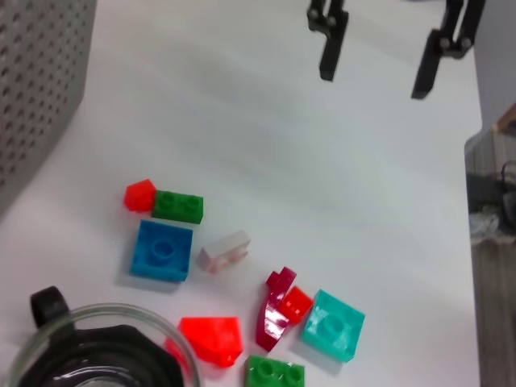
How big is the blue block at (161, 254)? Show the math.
Real size ≈ 3.4 cm
Endpoints: (157, 279), (168, 224)
Size in pixels = √((168 - 157)² + (279 - 224)²) = 56 px
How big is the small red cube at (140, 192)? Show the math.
Real size ≈ 1.9 cm
Endpoints: (140, 181), (140, 211)
Size in pixels = 211 - 181 = 30 px
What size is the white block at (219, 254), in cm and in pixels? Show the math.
Real size ≈ 3.5 cm
Endpoints: (199, 264), (250, 240)
Size in pixels = √((250 - 199)² + (264 - 240)²) = 56 px
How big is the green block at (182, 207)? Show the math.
Real size ≈ 3.0 cm
Endpoints: (155, 203), (202, 210)
Size in pixels = √((202 - 155)² + (210 - 203)²) = 48 px
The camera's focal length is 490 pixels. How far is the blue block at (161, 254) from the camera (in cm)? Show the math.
Distance = focal length × real size / size in pixels = 490 × 3.4 / 56 = 29.8 cm
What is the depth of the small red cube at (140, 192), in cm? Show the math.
Distance = focal length × real size / size in pixels = 490 × 1.9 / 30 = 31.0 cm
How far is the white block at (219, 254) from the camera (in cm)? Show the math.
Distance = focal length × real size / size in pixels = 490 × 3.5 / 56 = 30.6 cm
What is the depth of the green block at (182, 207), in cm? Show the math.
Distance = focal length × real size / size in pixels = 490 × 3.0 / 48 = 30.6 cm
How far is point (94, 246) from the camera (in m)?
0.285
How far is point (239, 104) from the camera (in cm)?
41.3
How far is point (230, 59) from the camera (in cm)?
45.1
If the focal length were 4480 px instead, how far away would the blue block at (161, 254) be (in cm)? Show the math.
Distance = focal length × real size / size in pixels = 4480 × 3.4 / 56 = 272.0 cm
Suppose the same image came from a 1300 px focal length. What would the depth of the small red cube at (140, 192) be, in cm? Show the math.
Distance = focal length × real size / size in pixels = 1300 × 1.9 / 30 = 82.3 cm
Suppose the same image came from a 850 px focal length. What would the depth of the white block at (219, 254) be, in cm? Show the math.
Distance = focal length × real size / size in pixels = 850 × 3.5 / 56 = 53.1 cm
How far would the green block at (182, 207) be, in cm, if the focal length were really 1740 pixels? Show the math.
Distance = focal length × real size / size in pixels = 1740 × 3.0 / 48 = 108.8 cm
